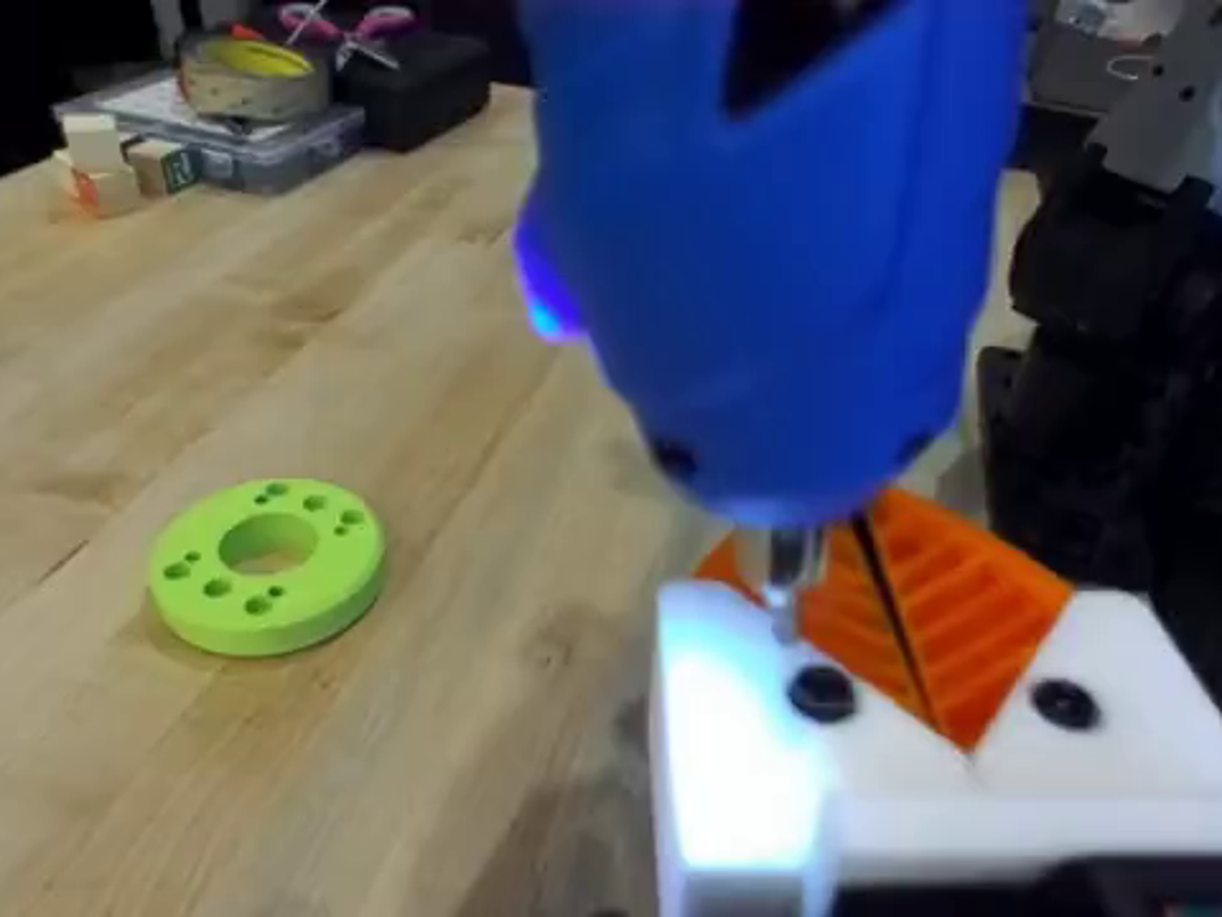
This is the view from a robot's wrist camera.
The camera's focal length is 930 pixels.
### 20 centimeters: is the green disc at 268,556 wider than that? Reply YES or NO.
NO

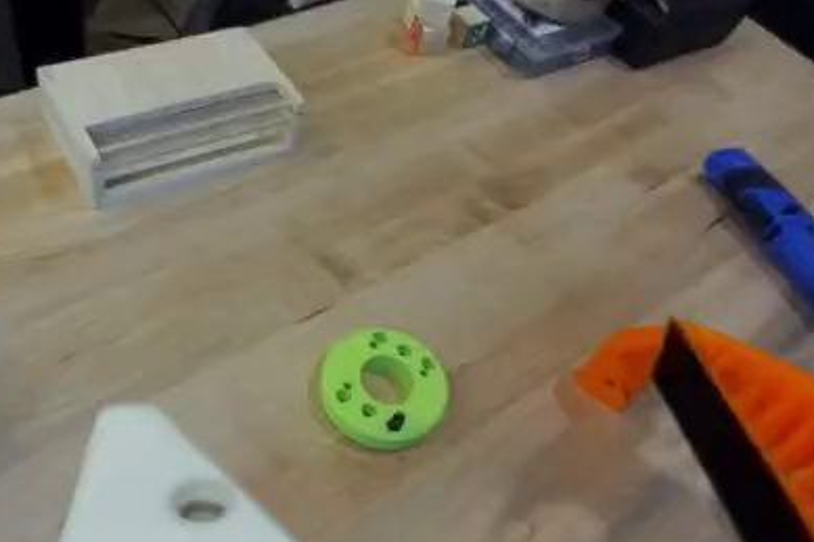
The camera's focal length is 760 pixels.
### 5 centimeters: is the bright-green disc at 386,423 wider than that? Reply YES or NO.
YES

